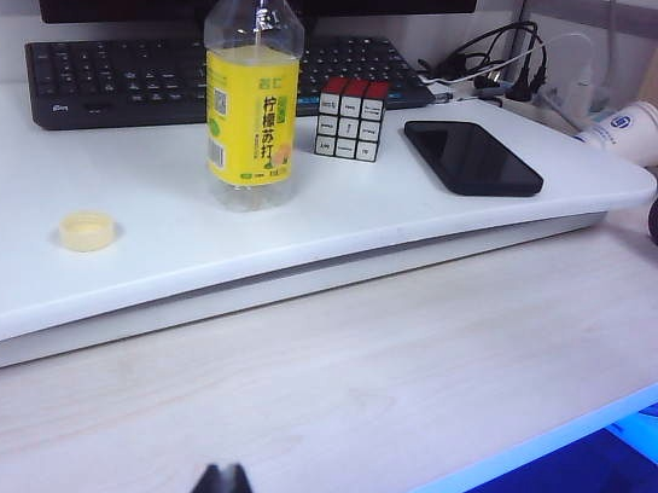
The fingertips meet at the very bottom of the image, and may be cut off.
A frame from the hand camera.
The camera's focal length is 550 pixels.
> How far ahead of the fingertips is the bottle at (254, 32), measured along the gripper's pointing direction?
310 millimeters
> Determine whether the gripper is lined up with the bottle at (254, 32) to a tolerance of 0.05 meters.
yes
